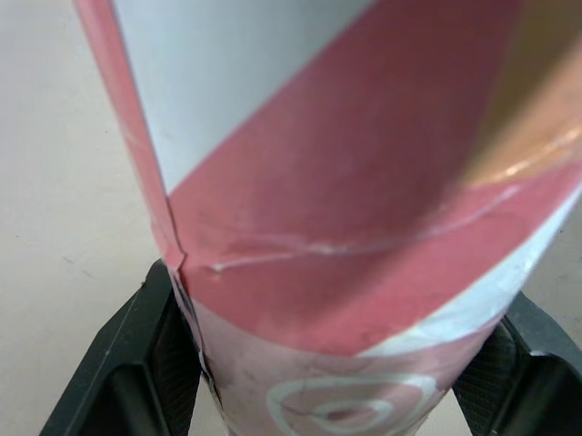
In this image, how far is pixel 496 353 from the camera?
63 mm

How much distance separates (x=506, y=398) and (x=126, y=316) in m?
0.07

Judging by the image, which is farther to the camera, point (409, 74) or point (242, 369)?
point (242, 369)

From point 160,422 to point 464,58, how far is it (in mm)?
75

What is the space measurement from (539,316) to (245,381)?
54 mm

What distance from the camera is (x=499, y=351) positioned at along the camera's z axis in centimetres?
6.2

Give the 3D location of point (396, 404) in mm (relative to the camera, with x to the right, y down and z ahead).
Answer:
(18, 32, 62)

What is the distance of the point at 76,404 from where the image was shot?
0.06 m

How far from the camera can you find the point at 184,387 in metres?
0.07

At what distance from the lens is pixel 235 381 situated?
0.205 ft

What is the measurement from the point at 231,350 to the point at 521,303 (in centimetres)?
5.3

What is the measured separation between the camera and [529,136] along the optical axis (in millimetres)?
44

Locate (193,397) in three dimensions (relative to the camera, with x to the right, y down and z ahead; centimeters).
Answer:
(-2.1, 3.8, 7.6)

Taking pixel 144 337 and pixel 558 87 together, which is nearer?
pixel 558 87

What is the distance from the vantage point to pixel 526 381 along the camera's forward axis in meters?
0.06

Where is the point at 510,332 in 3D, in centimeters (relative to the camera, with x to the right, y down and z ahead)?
(3.7, 1.9, 6.0)

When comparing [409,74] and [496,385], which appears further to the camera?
[496,385]

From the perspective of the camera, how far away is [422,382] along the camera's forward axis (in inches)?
2.37

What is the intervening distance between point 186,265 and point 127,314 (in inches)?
0.81

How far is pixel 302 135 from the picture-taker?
0.133ft
